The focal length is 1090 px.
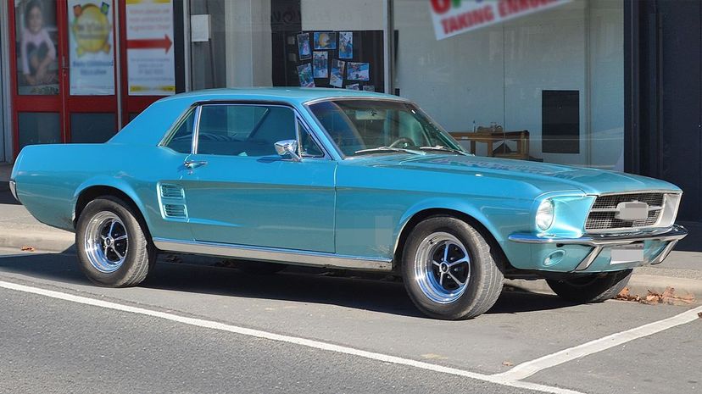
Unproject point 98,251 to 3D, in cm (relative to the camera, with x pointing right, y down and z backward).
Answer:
(-202, 43, -870)

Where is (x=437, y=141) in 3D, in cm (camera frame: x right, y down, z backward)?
(66, -42, -834)

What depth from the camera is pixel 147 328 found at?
7.14 m

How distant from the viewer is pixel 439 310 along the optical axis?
723 cm

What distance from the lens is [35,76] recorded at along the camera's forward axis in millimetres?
16984

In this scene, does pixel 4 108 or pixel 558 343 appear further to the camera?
pixel 4 108

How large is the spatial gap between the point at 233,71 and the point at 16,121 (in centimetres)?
440

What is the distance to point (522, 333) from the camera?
696cm

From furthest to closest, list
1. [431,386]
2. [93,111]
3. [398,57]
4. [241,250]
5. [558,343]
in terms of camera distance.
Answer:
[93,111] > [398,57] > [241,250] > [558,343] > [431,386]

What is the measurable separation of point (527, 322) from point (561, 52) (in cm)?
582

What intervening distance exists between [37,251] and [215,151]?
371 centimetres

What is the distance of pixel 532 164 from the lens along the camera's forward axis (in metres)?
7.73

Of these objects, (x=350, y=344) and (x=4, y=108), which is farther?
(x=4, y=108)

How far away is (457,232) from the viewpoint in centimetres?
704

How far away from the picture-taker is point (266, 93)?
8273 mm

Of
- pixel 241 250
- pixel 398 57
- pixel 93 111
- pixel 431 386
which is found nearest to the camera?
pixel 431 386

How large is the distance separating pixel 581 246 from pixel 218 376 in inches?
96.3

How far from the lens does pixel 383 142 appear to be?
26.1 ft

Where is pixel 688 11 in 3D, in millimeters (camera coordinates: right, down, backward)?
(3488, -1917, -11242)

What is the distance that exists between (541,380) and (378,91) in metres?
8.28

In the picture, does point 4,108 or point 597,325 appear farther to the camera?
point 4,108

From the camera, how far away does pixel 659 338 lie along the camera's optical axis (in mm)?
6855

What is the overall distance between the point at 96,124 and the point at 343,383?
11.4 meters
